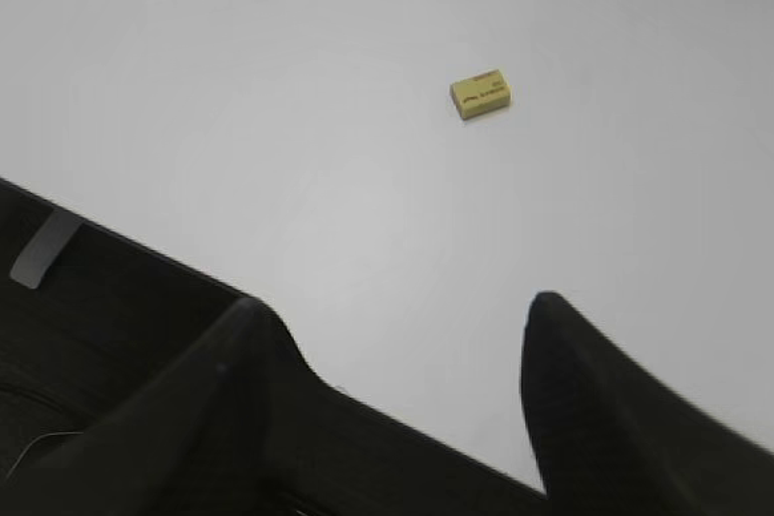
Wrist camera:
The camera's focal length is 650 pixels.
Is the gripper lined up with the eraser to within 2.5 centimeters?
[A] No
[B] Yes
A
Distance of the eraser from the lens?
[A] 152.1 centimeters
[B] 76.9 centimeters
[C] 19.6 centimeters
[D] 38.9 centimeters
D
